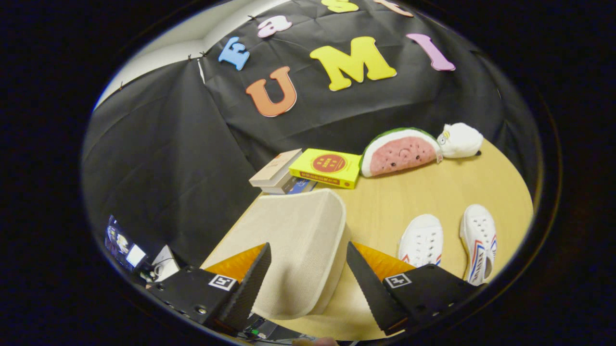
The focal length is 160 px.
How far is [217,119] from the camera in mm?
901

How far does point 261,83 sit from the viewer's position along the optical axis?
2.512 feet

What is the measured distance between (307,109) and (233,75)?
685 millimetres

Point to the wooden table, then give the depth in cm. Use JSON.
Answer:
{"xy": [409, 192], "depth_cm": 37.5}

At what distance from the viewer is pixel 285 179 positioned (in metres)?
0.616

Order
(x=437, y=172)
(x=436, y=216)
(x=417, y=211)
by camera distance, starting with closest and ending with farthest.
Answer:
(x=436, y=216) → (x=417, y=211) → (x=437, y=172)

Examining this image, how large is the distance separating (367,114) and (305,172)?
449 mm

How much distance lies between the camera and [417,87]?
1.533 feet

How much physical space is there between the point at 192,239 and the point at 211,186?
1.478 feet

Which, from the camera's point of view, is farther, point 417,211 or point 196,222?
point 196,222

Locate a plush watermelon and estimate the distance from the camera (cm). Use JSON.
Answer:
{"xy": [399, 151], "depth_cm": 43.2}

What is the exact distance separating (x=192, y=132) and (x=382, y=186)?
113.8 cm

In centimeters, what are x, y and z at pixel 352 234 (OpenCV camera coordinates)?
(9.7, 16.0, 33.8)

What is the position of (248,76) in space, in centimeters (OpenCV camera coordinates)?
(-42.7, -76.4, 75.6)

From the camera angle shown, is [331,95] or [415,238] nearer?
[415,238]

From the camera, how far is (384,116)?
0.633 m

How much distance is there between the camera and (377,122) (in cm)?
66.5

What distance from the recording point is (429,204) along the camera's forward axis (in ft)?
0.984

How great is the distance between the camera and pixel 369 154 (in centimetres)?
48.3
